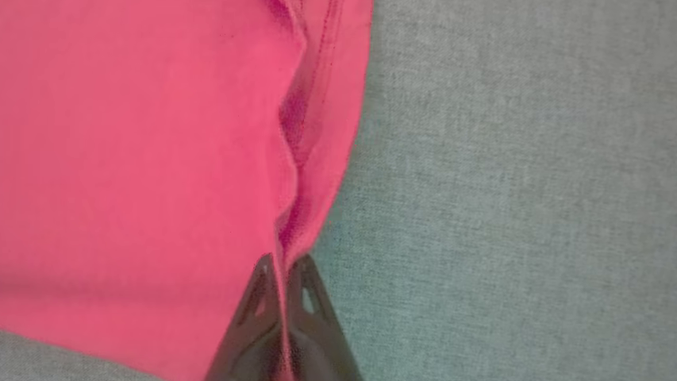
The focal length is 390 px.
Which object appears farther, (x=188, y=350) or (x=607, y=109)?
(x=607, y=109)

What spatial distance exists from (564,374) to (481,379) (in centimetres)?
3.4

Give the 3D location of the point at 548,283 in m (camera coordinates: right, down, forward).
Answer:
(0.082, 0.037, 0.163)

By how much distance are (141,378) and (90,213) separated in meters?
0.07

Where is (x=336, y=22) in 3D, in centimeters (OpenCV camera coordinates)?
(-0.2, -6.5, 16.0)

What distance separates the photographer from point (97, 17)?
5.75 inches

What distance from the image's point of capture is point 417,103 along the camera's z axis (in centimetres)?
16.4

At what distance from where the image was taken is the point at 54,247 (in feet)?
0.45

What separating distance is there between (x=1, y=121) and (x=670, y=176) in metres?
0.27

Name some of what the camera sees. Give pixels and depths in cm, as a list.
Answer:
- sofa (564,192): 16.9 cm
- jersey (48,155): 13.9 cm

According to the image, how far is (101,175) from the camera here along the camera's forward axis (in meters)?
0.14

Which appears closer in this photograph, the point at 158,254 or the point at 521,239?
the point at 158,254

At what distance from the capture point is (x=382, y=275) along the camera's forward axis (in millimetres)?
155

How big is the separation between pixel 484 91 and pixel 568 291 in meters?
0.09

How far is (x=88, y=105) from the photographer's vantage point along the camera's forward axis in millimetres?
143

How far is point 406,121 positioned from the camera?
0.16 m

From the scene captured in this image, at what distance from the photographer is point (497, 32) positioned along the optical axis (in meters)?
0.17

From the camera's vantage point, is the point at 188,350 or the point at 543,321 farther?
the point at 543,321
